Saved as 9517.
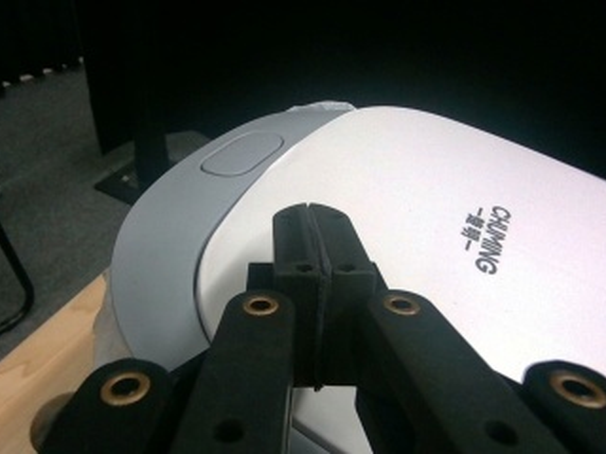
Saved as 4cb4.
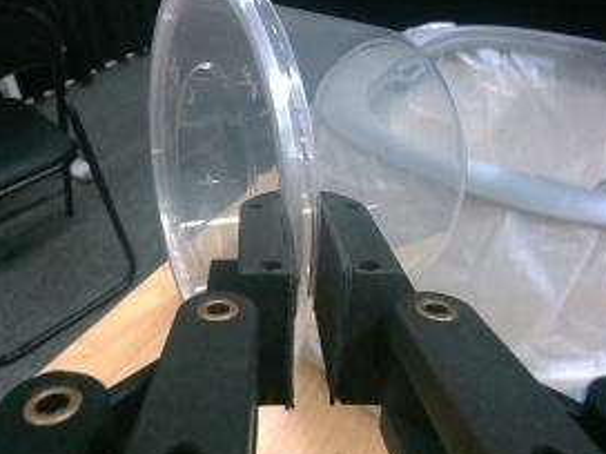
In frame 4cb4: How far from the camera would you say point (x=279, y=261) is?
8.3 cm
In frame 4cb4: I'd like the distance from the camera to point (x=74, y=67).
215.0 cm
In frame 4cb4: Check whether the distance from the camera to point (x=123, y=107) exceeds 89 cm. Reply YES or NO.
YES
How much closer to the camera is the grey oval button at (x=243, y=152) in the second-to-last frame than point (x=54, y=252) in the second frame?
120.0 cm
